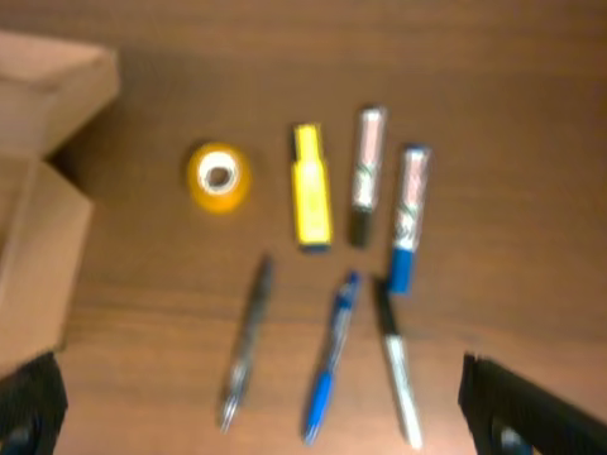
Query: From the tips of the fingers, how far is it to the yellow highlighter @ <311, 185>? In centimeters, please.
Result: 28.2 cm
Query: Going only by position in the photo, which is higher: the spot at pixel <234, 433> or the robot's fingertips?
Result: the robot's fingertips
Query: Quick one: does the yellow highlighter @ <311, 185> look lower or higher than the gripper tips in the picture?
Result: higher
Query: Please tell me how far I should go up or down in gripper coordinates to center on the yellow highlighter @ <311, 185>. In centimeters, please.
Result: 4.7 cm down
